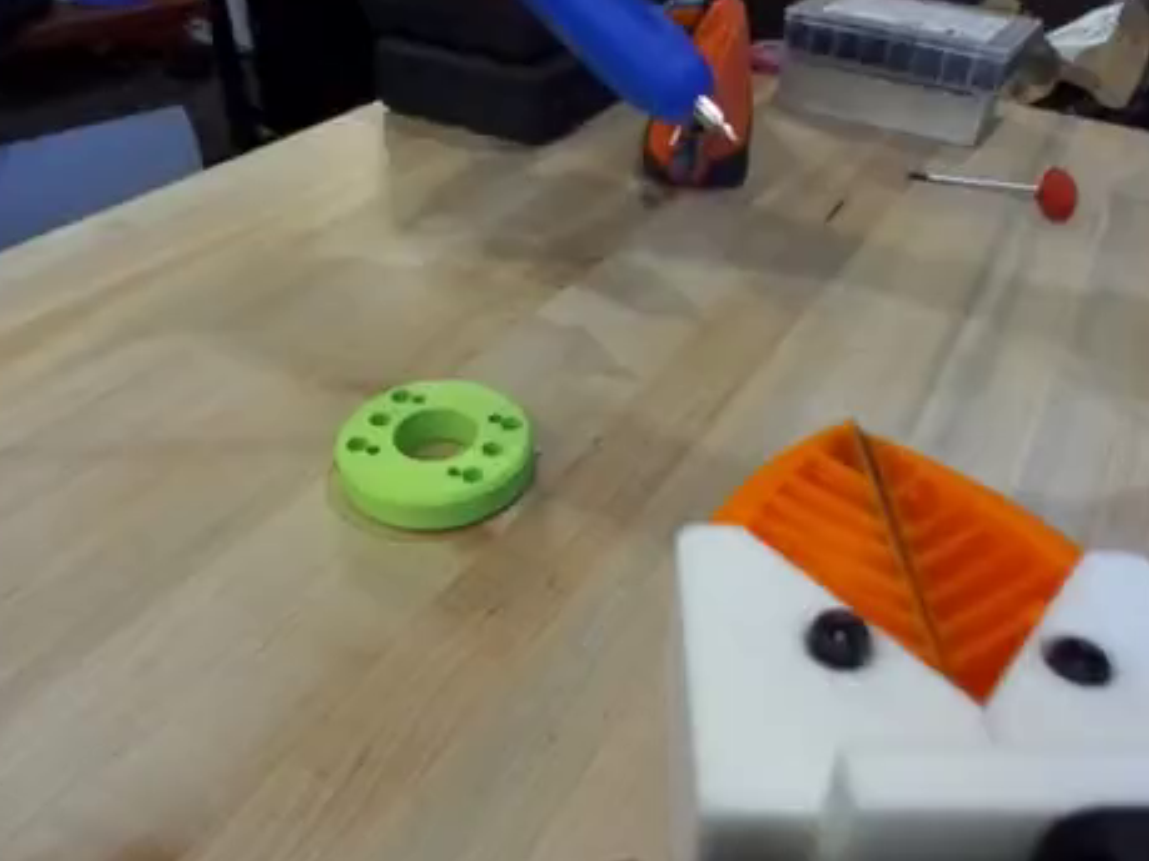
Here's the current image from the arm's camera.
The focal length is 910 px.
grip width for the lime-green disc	8.6 centimeters.
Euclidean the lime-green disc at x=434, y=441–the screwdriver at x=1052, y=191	50.8 centimeters.
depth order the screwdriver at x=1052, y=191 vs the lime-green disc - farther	The screwdriver.
